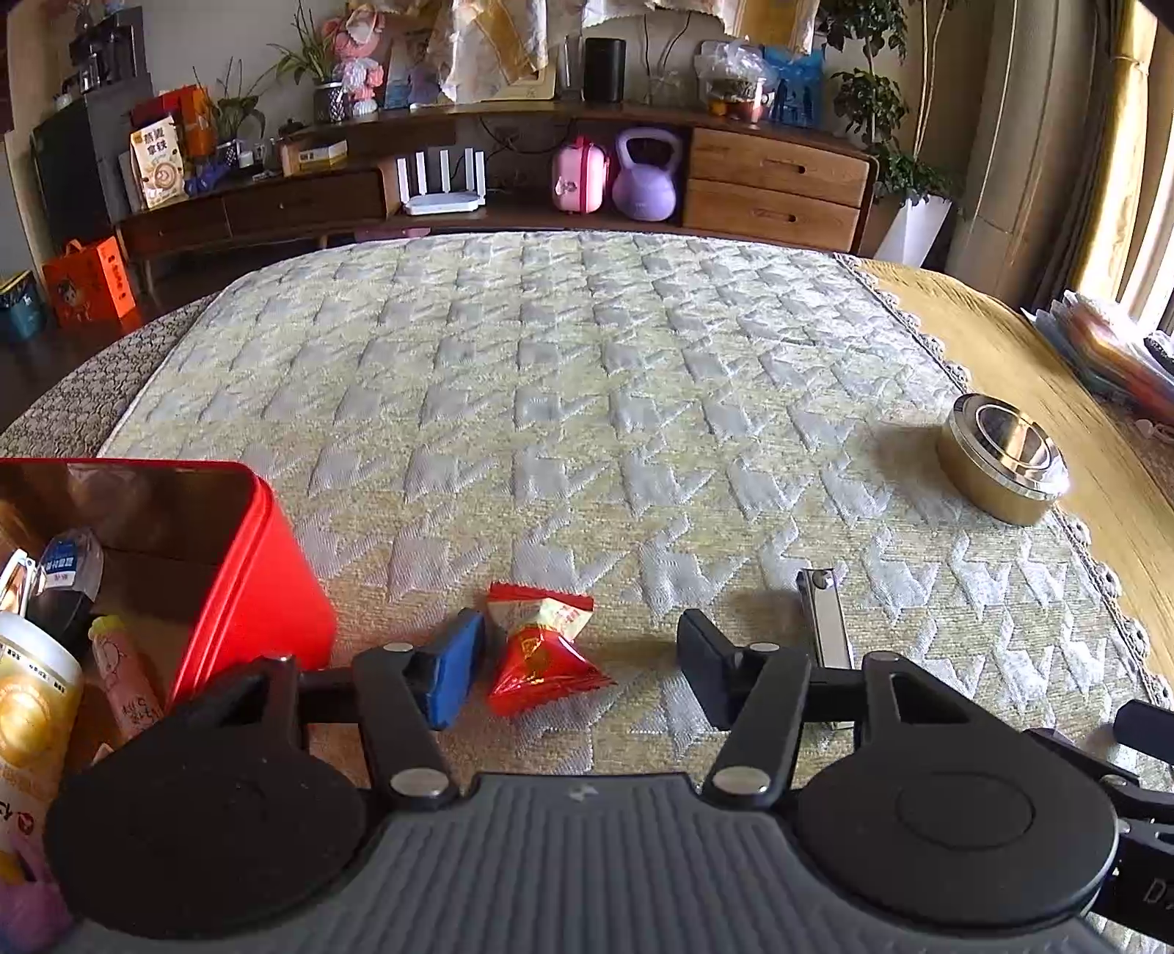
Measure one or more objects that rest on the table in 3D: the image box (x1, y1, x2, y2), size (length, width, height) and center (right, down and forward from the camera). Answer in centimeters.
- red candy wrapper: [487, 583, 613, 717]; [4.8, 3.1, 2.4]; [-1.2, 4.6, 15.2] cm

